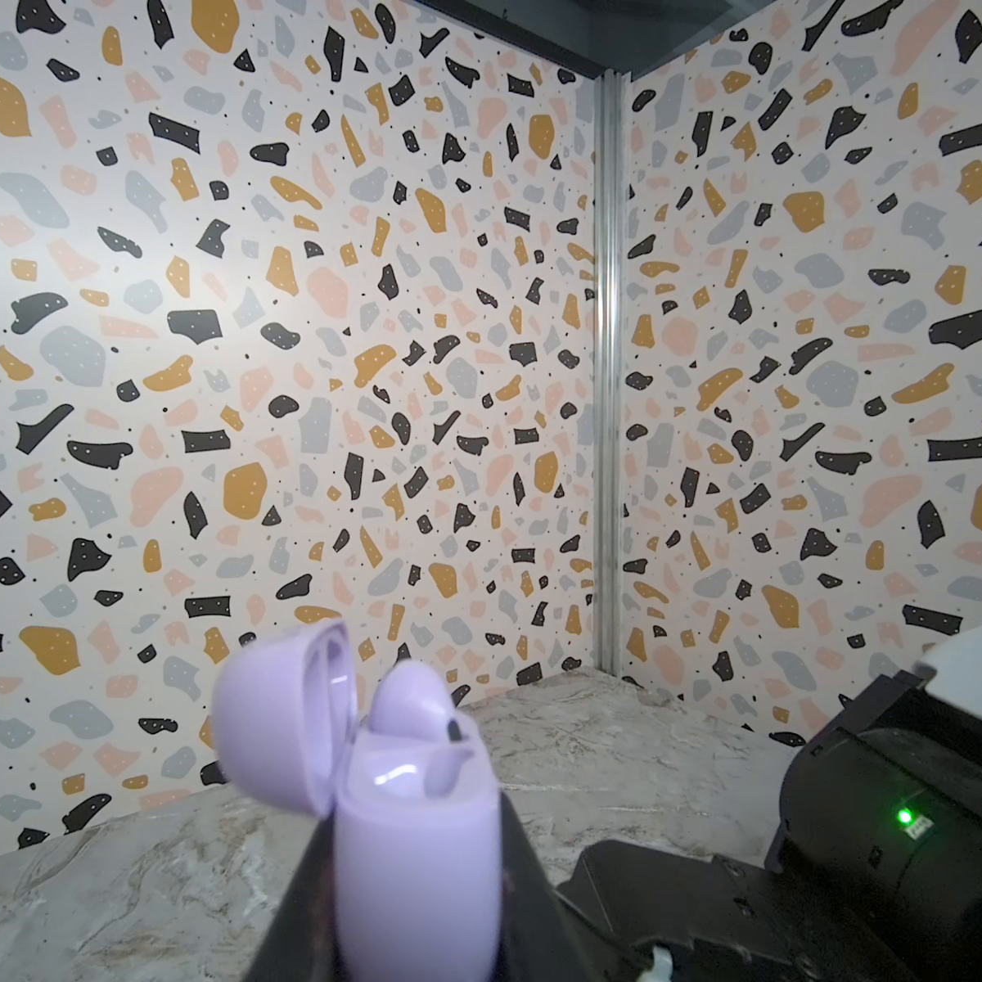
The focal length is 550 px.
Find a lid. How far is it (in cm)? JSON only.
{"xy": [286, 697], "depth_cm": 7.5}
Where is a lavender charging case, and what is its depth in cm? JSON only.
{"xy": [389, 844], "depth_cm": 6.6}
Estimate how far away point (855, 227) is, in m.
0.679
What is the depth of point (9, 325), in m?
0.536
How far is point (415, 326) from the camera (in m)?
0.774
